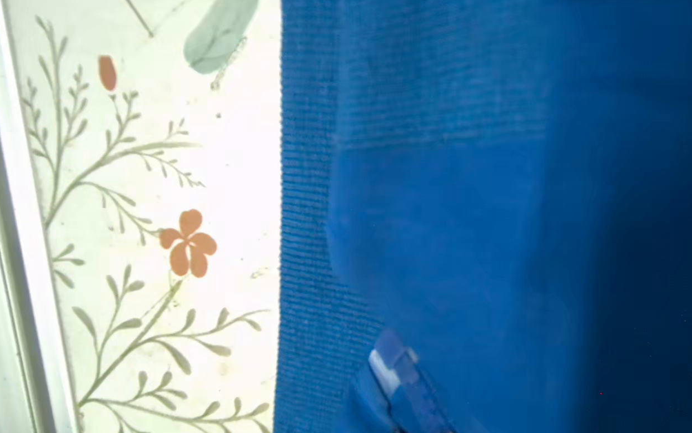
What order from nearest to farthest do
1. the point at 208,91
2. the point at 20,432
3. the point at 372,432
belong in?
the point at 372,432
the point at 208,91
the point at 20,432

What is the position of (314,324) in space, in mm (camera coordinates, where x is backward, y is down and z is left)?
(-105, 28, 8)

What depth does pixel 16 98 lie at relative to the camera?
0.443 feet

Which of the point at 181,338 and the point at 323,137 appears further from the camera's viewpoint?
the point at 181,338

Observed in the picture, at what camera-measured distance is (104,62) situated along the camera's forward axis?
0.124 m

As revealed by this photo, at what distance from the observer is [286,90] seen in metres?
0.102

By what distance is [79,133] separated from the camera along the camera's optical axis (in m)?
0.130

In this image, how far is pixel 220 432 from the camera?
129mm

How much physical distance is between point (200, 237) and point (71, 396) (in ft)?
0.257

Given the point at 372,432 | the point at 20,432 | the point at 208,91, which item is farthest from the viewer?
the point at 20,432

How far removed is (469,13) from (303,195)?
5.7cm

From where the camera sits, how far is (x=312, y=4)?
0.312 ft

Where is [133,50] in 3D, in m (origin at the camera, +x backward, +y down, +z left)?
(-0.121, -0.043, 0.058)

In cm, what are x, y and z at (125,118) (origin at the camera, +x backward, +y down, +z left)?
(-12.4, -2.6, 6.3)

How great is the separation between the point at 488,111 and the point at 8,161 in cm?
15.0

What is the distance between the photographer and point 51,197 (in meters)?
0.136

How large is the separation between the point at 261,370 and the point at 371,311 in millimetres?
48

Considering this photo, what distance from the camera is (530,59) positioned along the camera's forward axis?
59 millimetres

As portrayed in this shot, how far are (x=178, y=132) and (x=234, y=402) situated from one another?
0.080 metres

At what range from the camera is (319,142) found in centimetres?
9.7

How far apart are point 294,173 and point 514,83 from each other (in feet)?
0.196

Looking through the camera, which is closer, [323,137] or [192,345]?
[323,137]

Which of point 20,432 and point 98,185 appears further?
point 20,432
